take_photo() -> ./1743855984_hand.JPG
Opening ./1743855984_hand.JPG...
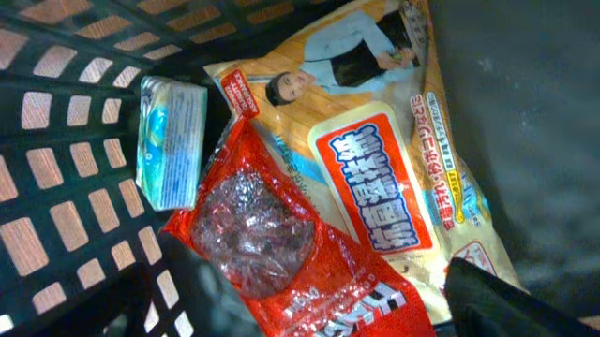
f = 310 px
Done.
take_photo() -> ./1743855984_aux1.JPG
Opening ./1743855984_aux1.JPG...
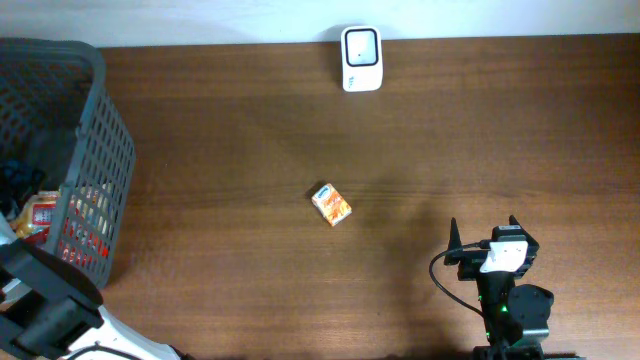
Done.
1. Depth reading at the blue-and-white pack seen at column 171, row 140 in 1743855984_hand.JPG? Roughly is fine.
0.17 metres
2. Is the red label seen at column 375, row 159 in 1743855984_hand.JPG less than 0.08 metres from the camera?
nope
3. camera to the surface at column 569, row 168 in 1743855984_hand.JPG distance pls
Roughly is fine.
0.19 metres
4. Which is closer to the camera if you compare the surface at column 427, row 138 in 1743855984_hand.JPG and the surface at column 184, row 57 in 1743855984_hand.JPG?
the surface at column 427, row 138 in 1743855984_hand.JPG
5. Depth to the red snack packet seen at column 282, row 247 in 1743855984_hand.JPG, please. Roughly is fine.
0.17 metres
